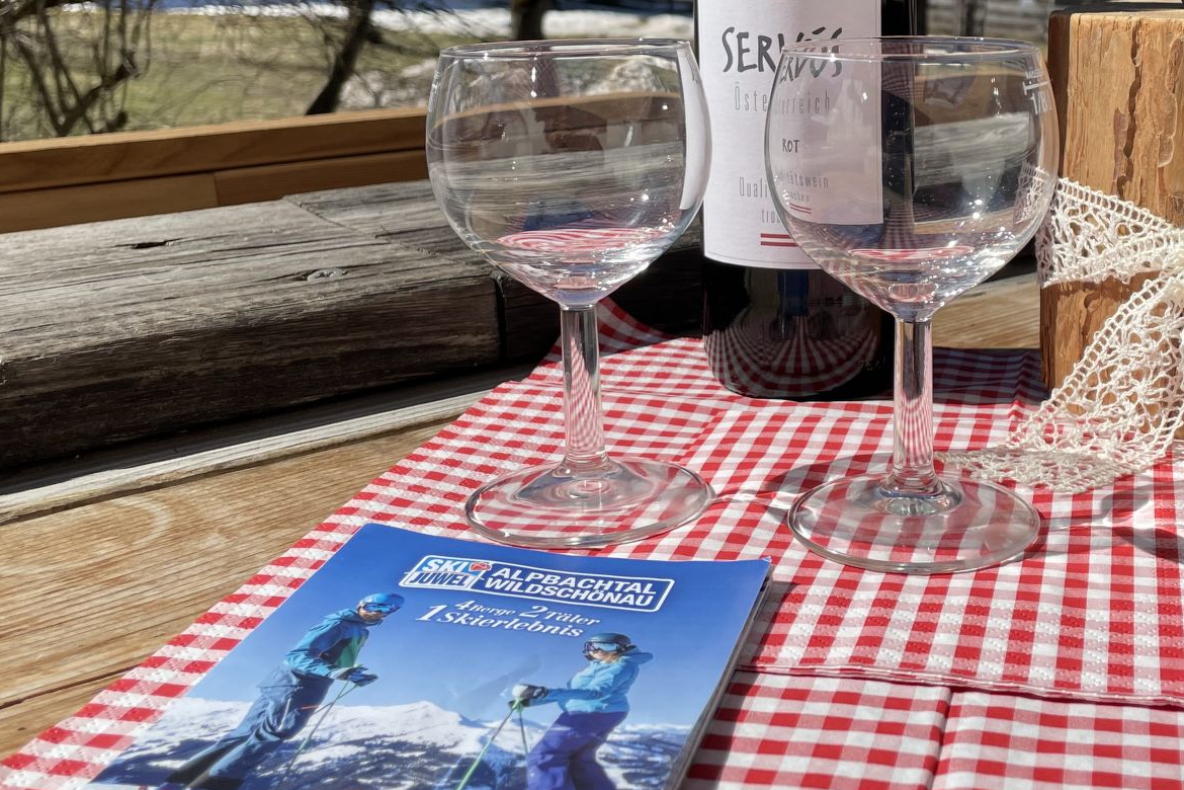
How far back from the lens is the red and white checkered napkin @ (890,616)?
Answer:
46.8 cm.
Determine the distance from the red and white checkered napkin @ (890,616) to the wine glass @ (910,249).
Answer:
9.4 cm.
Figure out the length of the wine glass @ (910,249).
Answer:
13.7 cm.
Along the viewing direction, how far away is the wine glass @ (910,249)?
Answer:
50.7 cm.
